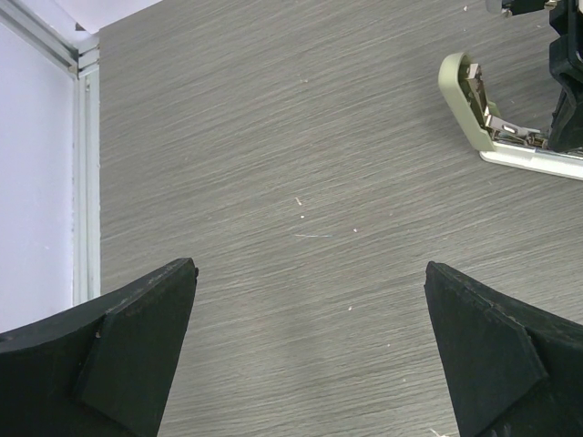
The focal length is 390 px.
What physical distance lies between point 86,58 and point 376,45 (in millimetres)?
440

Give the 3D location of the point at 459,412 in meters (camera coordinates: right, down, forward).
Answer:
(0.049, 0.057, 0.111)

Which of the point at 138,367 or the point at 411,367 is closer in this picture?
the point at 138,367

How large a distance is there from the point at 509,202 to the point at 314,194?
17.9 cm

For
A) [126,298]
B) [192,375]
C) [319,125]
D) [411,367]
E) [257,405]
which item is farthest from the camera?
[319,125]

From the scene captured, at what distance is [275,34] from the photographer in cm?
48.0

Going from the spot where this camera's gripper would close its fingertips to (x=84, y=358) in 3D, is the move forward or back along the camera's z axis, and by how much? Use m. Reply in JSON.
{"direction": "back", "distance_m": 0.069}

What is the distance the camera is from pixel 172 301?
0.418 ft

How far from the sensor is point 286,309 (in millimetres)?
369

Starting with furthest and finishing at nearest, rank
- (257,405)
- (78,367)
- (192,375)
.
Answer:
(192,375) → (257,405) → (78,367)

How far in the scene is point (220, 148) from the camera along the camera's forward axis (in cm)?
45.3

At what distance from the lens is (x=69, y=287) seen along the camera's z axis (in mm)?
507

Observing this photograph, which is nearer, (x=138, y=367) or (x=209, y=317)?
(x=138, y=367)

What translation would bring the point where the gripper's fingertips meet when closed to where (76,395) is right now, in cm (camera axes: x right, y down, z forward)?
(-4.8, 1.5, -7.2)

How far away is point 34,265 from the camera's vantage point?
1.584 ft

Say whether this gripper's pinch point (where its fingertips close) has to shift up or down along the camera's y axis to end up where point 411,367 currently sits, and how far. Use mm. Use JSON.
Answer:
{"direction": "down", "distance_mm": 104}

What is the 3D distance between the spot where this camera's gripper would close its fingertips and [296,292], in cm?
22.7

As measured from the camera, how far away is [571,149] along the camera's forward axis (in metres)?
0.306

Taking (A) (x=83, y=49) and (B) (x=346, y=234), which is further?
(A) (x=83, y=49)

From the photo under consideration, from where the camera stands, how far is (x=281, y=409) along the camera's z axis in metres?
0.343

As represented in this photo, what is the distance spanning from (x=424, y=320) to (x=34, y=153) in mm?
523

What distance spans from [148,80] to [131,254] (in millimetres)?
236

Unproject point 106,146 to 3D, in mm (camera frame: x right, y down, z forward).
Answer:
(-236, -93, 517)

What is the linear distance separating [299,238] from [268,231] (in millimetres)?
35

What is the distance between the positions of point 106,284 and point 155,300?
14.82 inches

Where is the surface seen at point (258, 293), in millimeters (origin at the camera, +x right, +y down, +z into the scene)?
(-32, 73, 384)

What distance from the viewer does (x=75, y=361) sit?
0.077 meters
